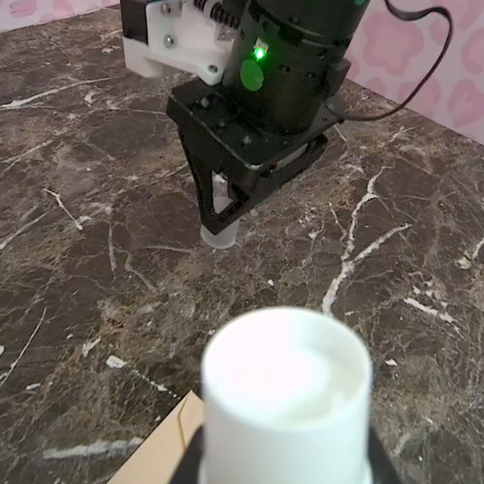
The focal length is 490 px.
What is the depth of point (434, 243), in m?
0.44
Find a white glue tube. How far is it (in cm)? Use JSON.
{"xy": [288, 365], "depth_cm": 6.5}
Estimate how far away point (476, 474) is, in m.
0.29
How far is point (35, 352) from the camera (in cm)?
29.3
